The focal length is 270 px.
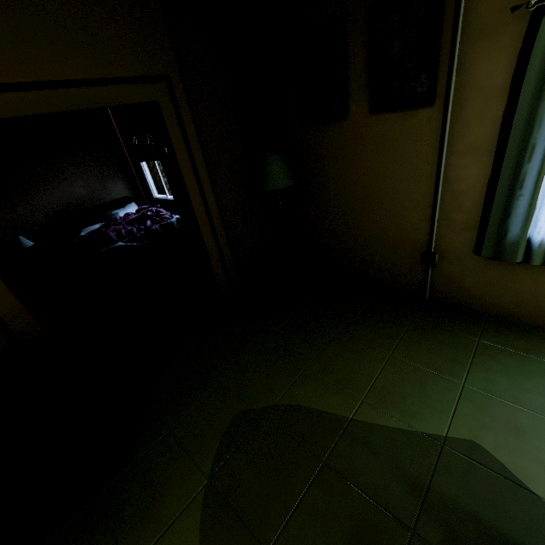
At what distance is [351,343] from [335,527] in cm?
128

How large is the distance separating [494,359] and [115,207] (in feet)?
21.1

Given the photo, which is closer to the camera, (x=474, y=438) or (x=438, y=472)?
(x=438, y=472)

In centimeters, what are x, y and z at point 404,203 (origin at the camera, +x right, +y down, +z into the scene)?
(120, -62, 246)

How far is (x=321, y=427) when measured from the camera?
1.82m

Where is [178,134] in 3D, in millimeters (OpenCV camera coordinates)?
(-836, -1230, 2422)

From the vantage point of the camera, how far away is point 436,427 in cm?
169

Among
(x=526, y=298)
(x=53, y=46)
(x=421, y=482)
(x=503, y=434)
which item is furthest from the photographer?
(x=526, y=298)

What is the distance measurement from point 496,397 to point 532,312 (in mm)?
907

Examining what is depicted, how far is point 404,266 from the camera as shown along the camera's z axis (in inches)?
108

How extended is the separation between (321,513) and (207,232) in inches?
94.6

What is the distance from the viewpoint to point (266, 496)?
1542 millimetres

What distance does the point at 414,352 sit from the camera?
2207mm

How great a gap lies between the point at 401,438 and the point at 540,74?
2292mm

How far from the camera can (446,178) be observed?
2158 mm

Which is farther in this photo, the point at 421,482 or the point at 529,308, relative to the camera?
the point at 529,308

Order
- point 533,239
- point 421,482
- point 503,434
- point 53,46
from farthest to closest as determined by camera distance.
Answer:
point 533,239, point 53,46, point 503,434, point 421,482

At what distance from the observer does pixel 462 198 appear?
2152 mm

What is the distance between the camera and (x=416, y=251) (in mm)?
2600

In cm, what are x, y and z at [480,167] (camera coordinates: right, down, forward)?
(152, -77, 199)

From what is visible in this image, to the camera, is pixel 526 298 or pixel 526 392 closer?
pixel 526 392

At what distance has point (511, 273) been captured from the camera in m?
2.18

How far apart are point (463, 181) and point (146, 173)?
18.2ft
